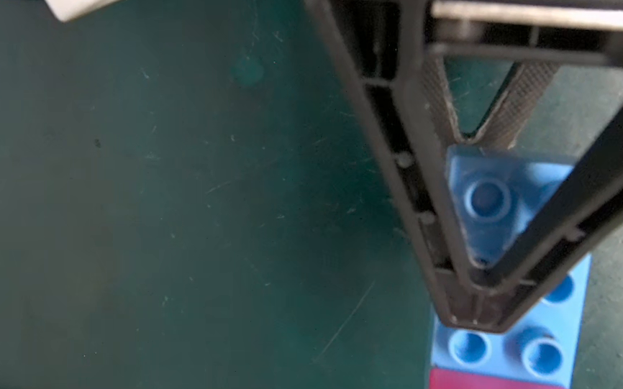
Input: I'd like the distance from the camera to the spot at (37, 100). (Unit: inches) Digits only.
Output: 8.1
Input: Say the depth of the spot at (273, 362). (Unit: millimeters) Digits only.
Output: 207
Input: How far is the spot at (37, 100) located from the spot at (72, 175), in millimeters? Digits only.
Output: 32
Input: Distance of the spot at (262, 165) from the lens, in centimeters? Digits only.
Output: 19.2
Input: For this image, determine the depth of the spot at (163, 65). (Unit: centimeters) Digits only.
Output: 19.3
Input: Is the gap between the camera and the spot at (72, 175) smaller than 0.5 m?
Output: yep
